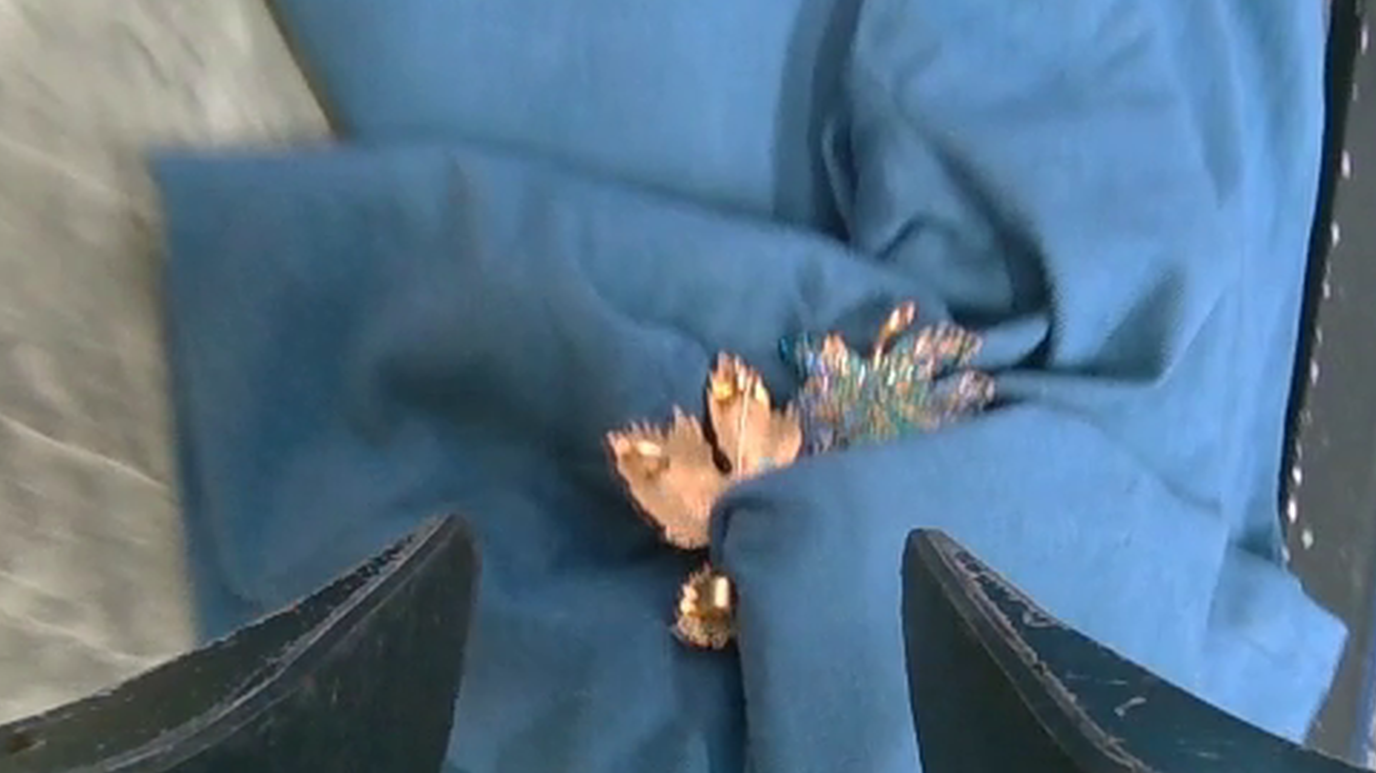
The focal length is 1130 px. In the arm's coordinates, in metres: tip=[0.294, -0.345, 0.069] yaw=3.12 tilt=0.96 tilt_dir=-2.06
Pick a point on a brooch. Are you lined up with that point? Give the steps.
Brooch: pixel (733, 438)
Where the gripper would land if lowered vertically: (615, 528)
Gap right in the picture ≈ 0.019 m
Gap up in the picture ≈ 0.013 m
Picture right, in the arm's axes = (cos(yaw), sin(yaw)) = (cos(3.12), sin(3.12)) = (-1.000, 0.022)
Picture up, in the arm's axes = (-sin(yaw), cos(yaw)) = (-0.022, -1.000)
Move = gap right · picture right + gap up · picture up = 0.019 · (-1.000, 0.022) + 0.013 · (-0.022, -1.000) = (-0.019, -0.013) m
New position = tip + move = (0.294, -0.345) + (-0.019, -0.013) = (0.275, -0.358) m
Distance to move = √((-0.019)² + (-0.013)²) = 0.023 m
Lined up (within 0.02 m)? 0.023 ≥ 0.02, so no
